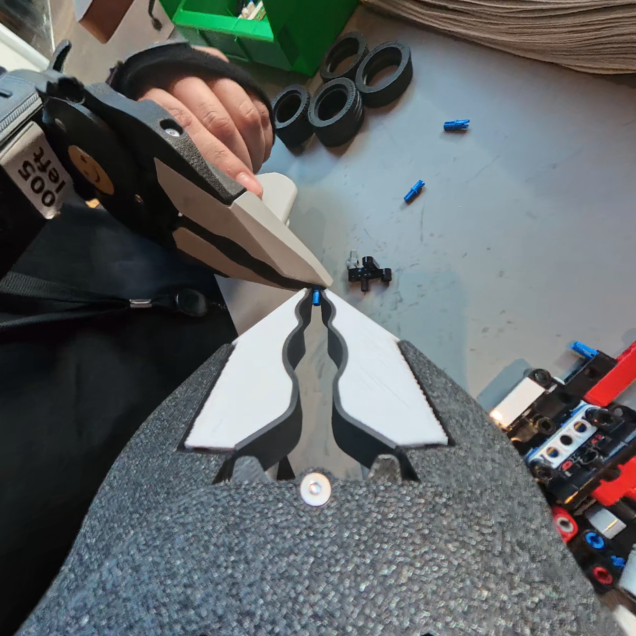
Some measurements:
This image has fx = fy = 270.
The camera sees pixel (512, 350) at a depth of 14.8 cm.
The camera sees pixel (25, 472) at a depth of 15.7 cm.
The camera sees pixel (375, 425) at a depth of 6.8 cm.
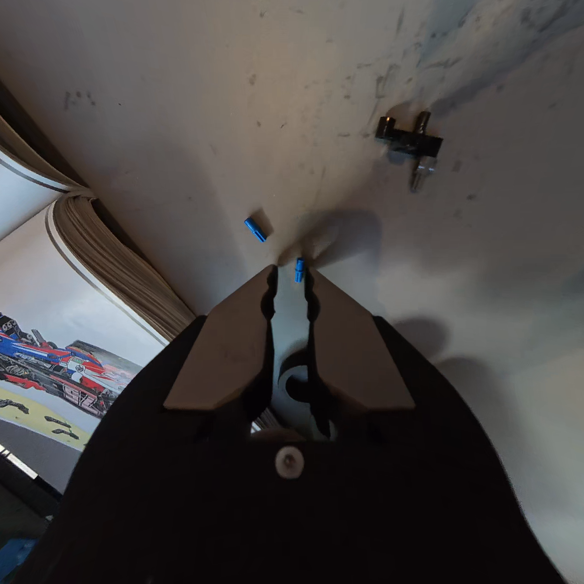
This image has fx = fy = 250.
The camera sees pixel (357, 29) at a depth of 10.6 cm.
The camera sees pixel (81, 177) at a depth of 14.2 cm.
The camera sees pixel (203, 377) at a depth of 7.1 cm.
